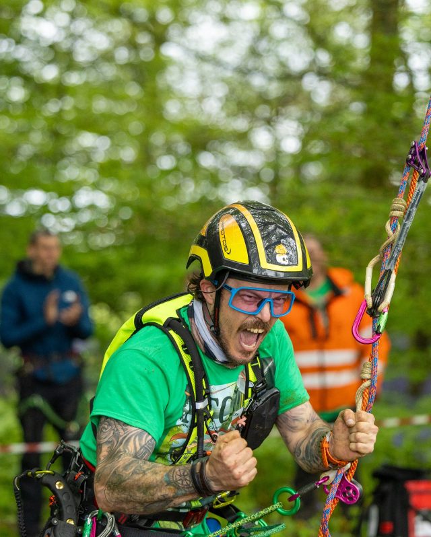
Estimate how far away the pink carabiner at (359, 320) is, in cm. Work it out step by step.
Opposite edges: (360, 304), (377, 341)
Actual size ~ 15.6 cm
Apparent size = sqrt((377 - 360)**2 + (341 - 304)**2) = 41 px
Focal length ~ 690 px
Distance from the camera = focal length * actual size / apparent size = 690 * 15.6 / 41 = 262.5 cm
